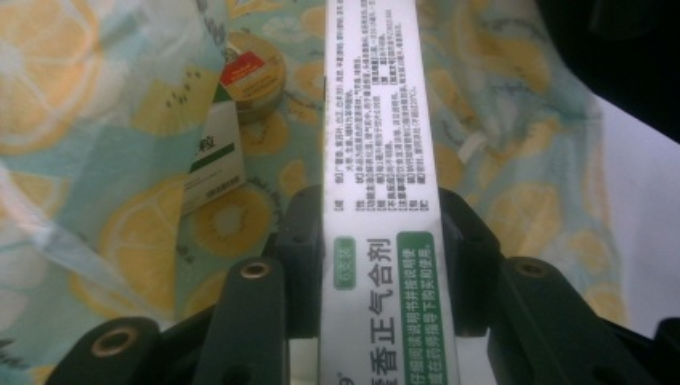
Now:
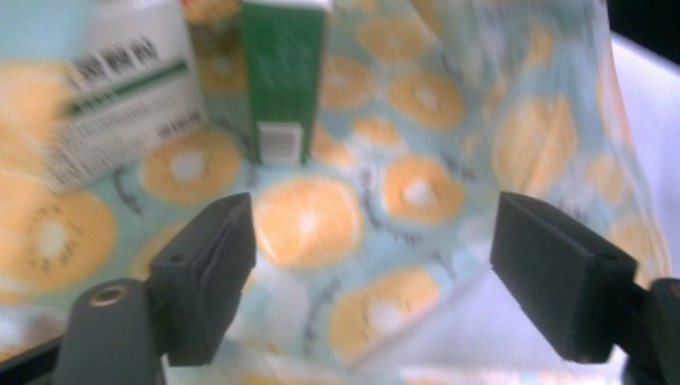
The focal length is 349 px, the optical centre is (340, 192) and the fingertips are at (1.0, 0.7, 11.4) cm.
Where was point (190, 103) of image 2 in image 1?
[233, 171]
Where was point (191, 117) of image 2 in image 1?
[232, 180]
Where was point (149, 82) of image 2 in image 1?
[205, 161]
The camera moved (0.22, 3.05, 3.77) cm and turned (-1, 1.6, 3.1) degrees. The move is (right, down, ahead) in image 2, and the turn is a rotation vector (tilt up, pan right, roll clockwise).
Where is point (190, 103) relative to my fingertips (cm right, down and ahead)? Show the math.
Same point in image 1: (233, 171)
Lens distortion: small
With the camera's turn undone = (233, 171) rotated by (1, -1.6, -3.1) degrees = (221, 171)
Shift in y = 171 - 103 = 68 px
Pixels from centre = 171 - 192 = -21 px
Depth = (focal length · move down - pixels from centre · move ahead) / shift = (349 · 3.05 - (-21) · 3.77) / 68 = (1064.45 - (-79.17)) / 68 = 1143.62 / 68 = 16.8 cm
Right of the camera = (x - centre x) · depth / focal length = (190 - 340) · 16.8 / 349 = -7.2 cm
Down from the camera = (y - centre y) · depth / focal length = (103 - 192) · 16.8 / 349 = -4.3 cm
From the fingertips = (right, down, depth) - fingertips = (-7.2, -4.3, 16.8) - (1.0, 0.7, 11.4) = (-8.2, -5.0, 5.4) cm
If I closed now, would that point be between the fingertips? no
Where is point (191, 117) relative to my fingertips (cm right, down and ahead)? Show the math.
Same point in image 1: (232, 180)
Lens distortion: small
With the camera's turn undone = (232, 180) rotated by (1, -1.6, -3.1) degrees = (220, 180)
Shift in y = 180 - 117 = 63 px
Pixels from centre = 180 - 192 = -12 px
Depth = (focal length · move down - pixels from centre · move ahead) / shift = (349 · 3.05 - (-12) · 3.77) / 63 = (1064.45 - (-45.24)) / 63 = 1109.69 / 63 = 17.6 cm
Right of the camera = (x - centre x) · depth / focal length = (191 - 340) · 17.6 / 349 = -7.5 cm
Down from the camera = (y - centre y) · depth / focal length = (117 - 192) · 17.6 / 349 = -3.8 cm
From the fingertips = (right, down, depth) - fingertips = (-7.5, -3.8, 17.6) - (1.0, 0.7, 11.4) = (-8.5, -4.5, 6.2) cm
If I closed now, would that point be between the fingertips? no
